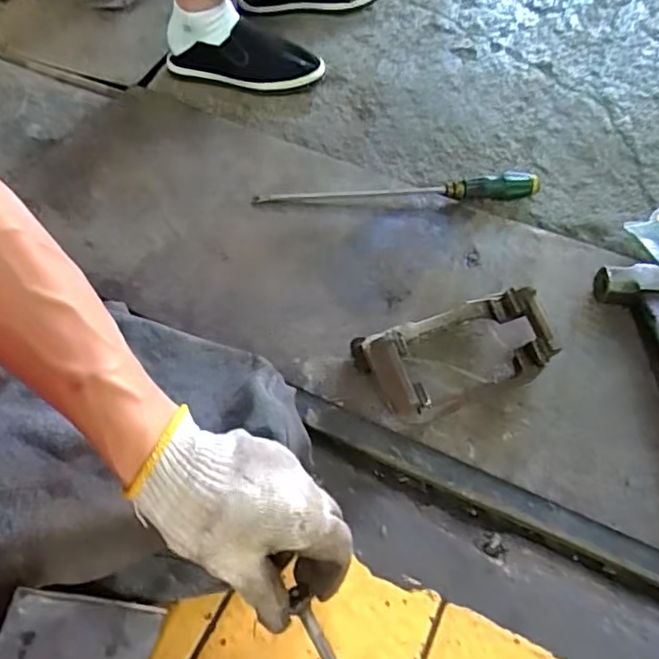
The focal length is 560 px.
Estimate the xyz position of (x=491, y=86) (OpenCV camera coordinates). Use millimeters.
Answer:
(266, -399, 916)

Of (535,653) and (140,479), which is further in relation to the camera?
(535,653)

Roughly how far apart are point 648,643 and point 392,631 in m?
0.204

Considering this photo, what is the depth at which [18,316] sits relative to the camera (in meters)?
0.311

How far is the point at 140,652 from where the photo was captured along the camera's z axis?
1.281ft

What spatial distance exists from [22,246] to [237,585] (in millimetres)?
246

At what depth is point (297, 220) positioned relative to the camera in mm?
740

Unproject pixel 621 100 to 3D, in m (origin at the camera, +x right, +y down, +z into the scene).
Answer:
(0.459, -0.360, 0.876)

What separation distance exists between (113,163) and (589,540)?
73.6 centimetres

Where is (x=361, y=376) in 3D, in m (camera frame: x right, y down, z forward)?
(0.034, 0.050, 0.595)

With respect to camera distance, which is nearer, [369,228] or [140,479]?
[140,479]

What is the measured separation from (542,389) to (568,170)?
380 millimetres

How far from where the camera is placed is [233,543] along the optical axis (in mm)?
344

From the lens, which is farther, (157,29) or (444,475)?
(157,29)

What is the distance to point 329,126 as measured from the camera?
0.870 metres

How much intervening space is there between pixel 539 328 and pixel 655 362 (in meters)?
0.143

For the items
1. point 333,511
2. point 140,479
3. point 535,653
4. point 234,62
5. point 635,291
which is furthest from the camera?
point 234,62

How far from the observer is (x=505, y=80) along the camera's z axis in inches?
36.20

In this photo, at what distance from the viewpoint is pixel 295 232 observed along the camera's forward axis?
2.377ft

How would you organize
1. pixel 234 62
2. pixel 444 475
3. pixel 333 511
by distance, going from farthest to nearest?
pixel 234 62 → pixel 444 475 → pixel 333 511

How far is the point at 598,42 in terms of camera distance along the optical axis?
3.186 ft

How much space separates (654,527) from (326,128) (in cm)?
68.0

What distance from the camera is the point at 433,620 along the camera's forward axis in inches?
17.25
